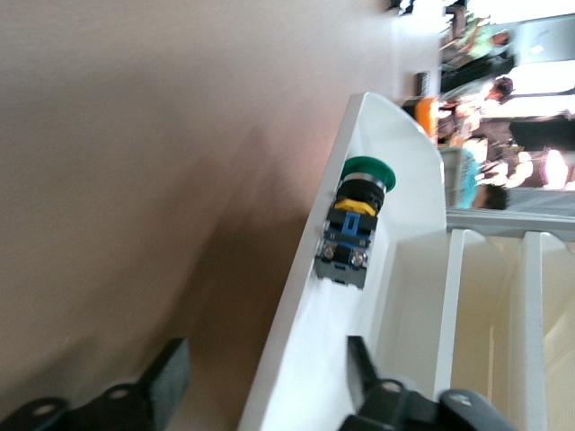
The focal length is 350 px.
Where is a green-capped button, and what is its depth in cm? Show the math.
Location: (358, 225)
Edges: (328, 212), (376, 226)
Size in pixels = √((376 − 328)² + (226 − 212)²) = 50 px
Actual size ≈ 2.7 cm
Distance from the camera = focal length × actual size / size in pixels = 350 × 2.7 / 50 = 18.9 cm
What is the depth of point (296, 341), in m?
0.227
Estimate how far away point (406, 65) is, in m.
0.800
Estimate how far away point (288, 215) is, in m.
0.345
